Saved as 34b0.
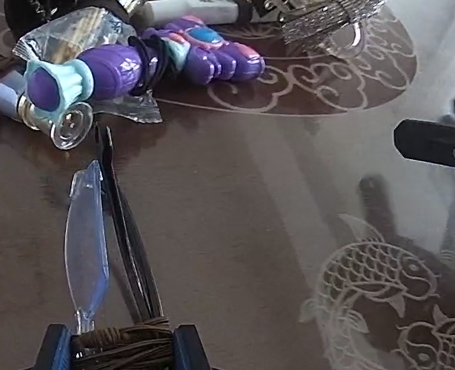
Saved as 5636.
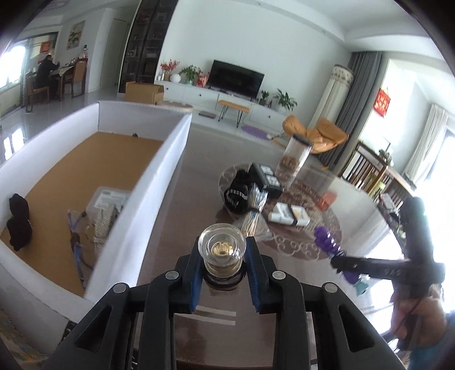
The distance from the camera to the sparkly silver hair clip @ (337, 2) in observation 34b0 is 23.3 cm.
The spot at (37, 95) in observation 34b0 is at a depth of 14.0 cm.
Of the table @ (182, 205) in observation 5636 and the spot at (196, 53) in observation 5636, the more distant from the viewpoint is the spot at (196, 53) in observation 5636.
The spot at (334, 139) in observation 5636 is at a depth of 193.5 cm.
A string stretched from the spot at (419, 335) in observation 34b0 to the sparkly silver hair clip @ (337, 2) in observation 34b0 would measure 18.2 cm.
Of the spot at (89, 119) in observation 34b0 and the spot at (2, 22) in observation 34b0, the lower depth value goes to the spot at (89, 119) in observation 34b0.
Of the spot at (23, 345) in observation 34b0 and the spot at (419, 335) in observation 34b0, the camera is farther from the spot at (419, 335) in observation 34b0.
